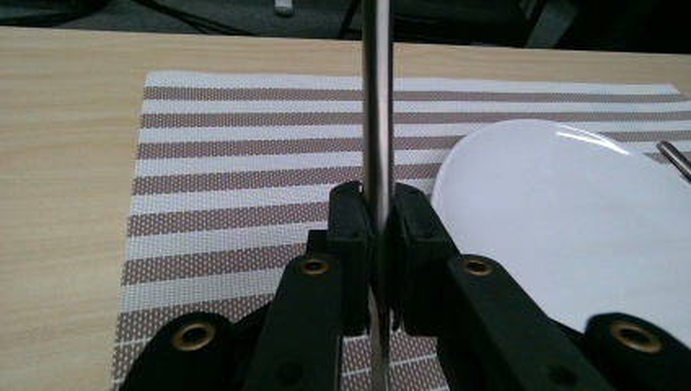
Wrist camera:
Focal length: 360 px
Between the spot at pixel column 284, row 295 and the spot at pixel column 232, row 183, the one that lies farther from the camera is the spot at pixel column 232, row 183.
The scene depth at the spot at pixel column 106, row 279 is 145 mm.
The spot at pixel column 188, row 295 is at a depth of 147 mm.
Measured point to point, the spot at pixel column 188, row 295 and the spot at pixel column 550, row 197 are 203 mm apart.
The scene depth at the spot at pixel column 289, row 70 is 245 mm.
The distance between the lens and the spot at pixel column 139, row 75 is 216 mm.
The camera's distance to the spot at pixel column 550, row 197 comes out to 211 mm.
